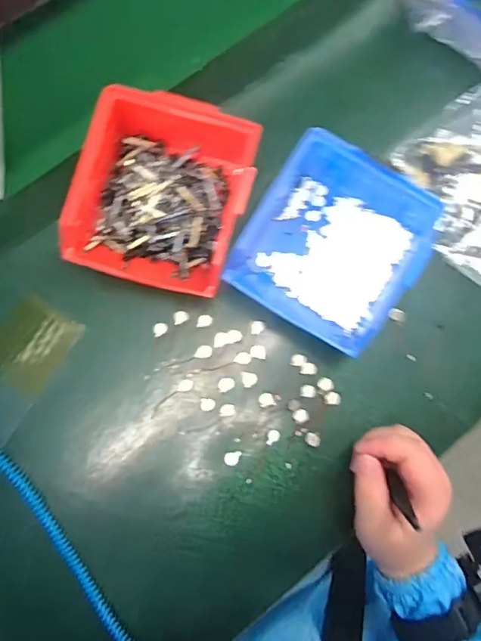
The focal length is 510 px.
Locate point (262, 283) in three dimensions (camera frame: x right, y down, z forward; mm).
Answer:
(19, -31, 425)

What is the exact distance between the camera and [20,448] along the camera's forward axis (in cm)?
40.1

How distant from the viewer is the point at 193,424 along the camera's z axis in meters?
0.406

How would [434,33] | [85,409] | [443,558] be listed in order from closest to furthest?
[443,558]
[85,409]
[434,33]

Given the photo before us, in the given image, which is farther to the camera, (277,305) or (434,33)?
(434,33)

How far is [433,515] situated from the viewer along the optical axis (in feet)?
1.067

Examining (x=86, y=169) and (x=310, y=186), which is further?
(x=310, y=186)

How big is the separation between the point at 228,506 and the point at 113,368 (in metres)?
0.145

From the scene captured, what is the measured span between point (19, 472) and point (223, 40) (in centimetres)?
40.9

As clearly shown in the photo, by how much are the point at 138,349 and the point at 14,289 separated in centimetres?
12.1

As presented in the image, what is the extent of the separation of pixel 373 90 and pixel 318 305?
21.9cm

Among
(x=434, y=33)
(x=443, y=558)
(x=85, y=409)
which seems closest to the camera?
(x=443, y=558)

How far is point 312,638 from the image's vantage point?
0.440 m

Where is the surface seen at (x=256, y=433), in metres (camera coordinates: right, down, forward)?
(0.013, 0.090, 0.403)

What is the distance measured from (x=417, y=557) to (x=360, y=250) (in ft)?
0.787

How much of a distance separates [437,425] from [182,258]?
0.818 ft

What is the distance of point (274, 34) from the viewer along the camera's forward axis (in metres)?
0.464

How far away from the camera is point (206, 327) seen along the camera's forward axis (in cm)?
42.3

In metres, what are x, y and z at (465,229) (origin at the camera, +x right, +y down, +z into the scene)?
(0.194, -0.078, 0.436)

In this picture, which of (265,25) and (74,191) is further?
(265,25)

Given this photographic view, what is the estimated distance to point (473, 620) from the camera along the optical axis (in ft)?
1.169

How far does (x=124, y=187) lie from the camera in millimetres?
430

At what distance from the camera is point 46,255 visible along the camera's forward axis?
1.443 ft
